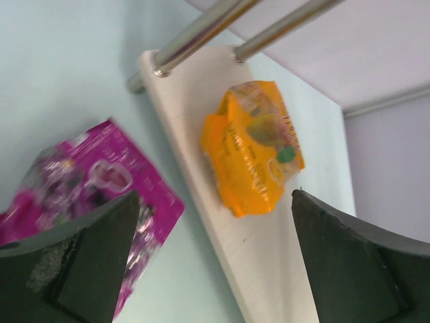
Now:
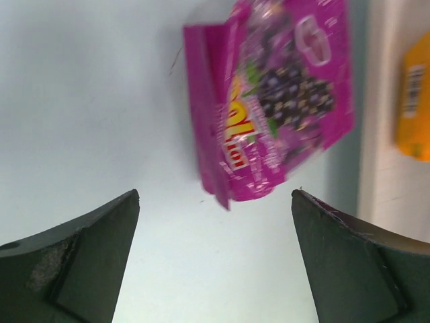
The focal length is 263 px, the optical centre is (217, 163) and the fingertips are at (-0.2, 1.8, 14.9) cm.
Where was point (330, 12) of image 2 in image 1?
[118, 150]
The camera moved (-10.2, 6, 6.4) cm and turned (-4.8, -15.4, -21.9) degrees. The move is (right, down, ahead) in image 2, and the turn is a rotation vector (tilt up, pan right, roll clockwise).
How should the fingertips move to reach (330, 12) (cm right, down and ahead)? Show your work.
In image 1: (118, 150)
Lens distortion: small
Without the rotation = (118, 150) rotated by (4.8, 15.4, 21.9) degrees = (206, 108)
Disparity in x = 206 - 330 = -124 px
Pixels from centre = 206 - 217 = -11 px
Depth = (focal length * move right - pixels from centre * move ahead) / disparity = (263 * (-10.2) - (-11) * 6.4) / (-124) = (-2682.6 - (-70.4)) / (-124) = -2612.2 / (-124) = 21.1 cm
Right of the camera ~ 9.2 cm
Down from the camera ~ -12.3 cm
From the fingertips = (right, down, depth) - fingertips = (9.2, -12.3, 21.1) - (-0.2, 1.8, 14.9) = (9.4, -14.1, 6.2) cm
If I closed now, would that point be between the fingertips? no
